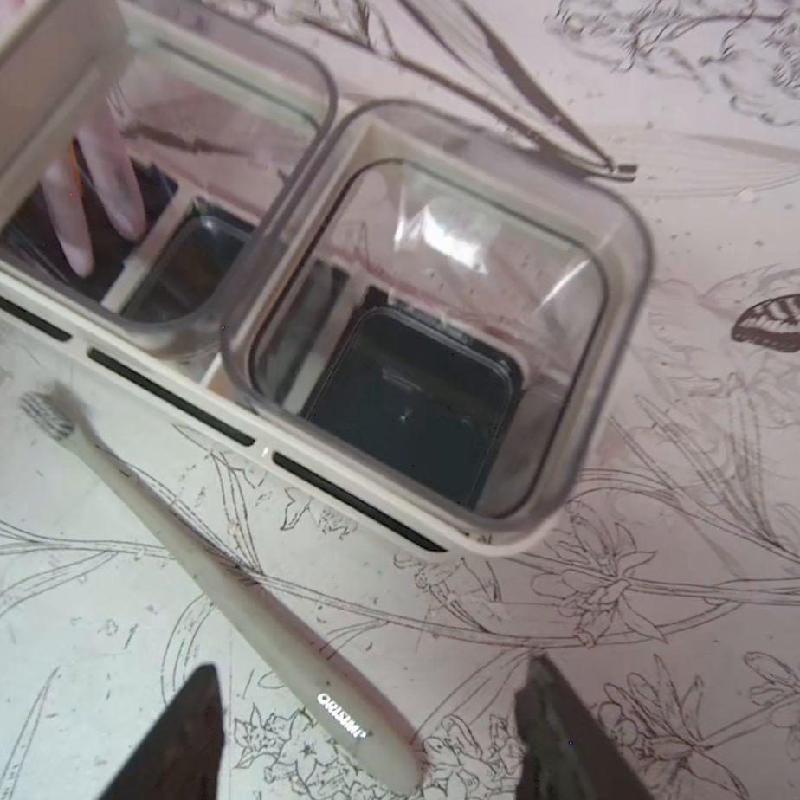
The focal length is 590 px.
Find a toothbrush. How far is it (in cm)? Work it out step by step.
Location: (356, 722)
Endpoints: (33, 392), (418, 786)
Apparent size = √((418 - 33)² + (786 - 392)²) = 551 px
Physical size ≈ 18.5 cm
Distance from the camera = focal length × physical size / apparent size = 590 × 18.5 / 551 = 19.8 cm
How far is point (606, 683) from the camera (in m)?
0.203
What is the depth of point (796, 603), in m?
0.214
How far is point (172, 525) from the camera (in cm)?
20.7
